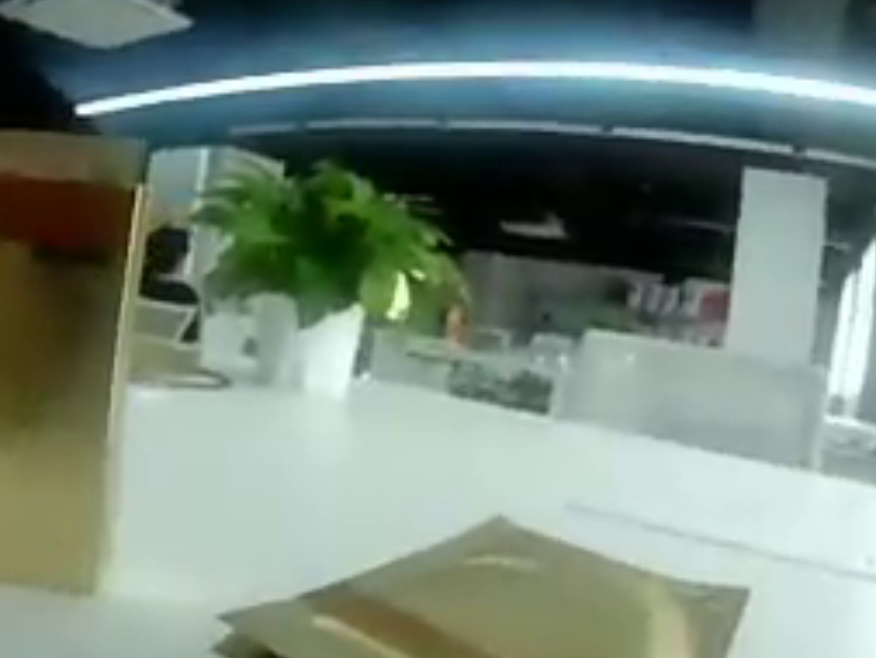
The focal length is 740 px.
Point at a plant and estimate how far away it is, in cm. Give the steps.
Position in the image: (330, 244)
Edge pixels: (228, 246), (445, 236)
Apparent size = sqrt((445 - 228)^2 + (246 - 236)^2) = 217 px
Physical size ≈ 29.4 cm
Depth = focal length * physical size / apparent size = 740 * 29.4 / 217 = 100.3 cm
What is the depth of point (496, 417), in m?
1.057
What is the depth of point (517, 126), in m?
5.058
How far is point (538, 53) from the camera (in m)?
3.854
